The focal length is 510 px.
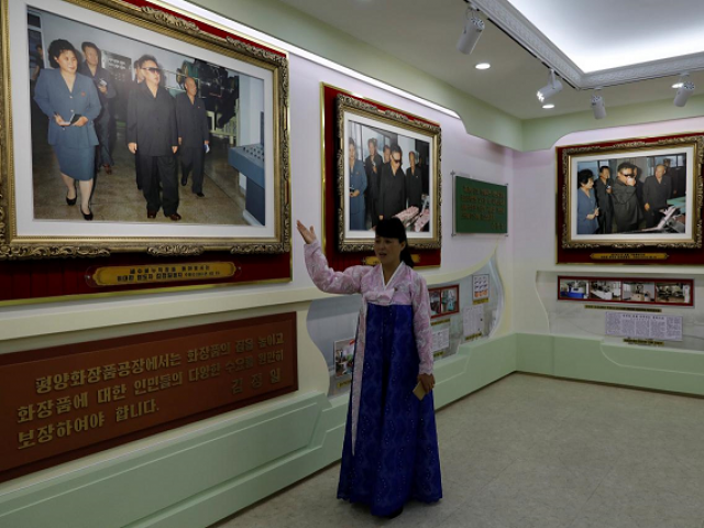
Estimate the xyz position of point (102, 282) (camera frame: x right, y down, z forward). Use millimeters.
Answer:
(-1216, 89, 2490)

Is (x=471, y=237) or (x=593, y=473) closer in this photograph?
(x=593, y=473)

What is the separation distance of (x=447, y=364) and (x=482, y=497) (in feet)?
6.28

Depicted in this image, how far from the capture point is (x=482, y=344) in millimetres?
5836

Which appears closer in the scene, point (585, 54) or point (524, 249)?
point (585, 54)

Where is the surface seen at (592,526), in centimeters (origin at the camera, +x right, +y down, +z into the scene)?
(141, 154, 299)

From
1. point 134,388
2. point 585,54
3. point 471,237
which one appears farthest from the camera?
point 471,237

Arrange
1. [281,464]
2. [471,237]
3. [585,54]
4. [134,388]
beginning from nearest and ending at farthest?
[134,388] < [281,464] < [585,54] < [471,237]

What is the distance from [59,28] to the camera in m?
2.29

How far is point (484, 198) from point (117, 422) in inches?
181

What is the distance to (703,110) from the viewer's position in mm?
5344

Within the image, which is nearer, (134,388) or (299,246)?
(134,388)

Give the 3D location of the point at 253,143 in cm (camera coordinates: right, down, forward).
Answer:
(-61, -75, 316)

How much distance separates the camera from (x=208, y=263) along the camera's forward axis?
116 inches

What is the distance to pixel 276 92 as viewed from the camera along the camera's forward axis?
3.29 m

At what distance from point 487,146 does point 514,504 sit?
13.5 feet

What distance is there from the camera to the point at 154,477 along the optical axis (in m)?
2.67

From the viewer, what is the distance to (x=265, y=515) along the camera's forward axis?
3.10m

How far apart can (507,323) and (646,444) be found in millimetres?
2493

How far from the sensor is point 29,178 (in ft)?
7.29

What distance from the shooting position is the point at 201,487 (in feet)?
9.52

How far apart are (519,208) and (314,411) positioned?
4262 mm

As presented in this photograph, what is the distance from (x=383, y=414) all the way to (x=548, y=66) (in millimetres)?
3328
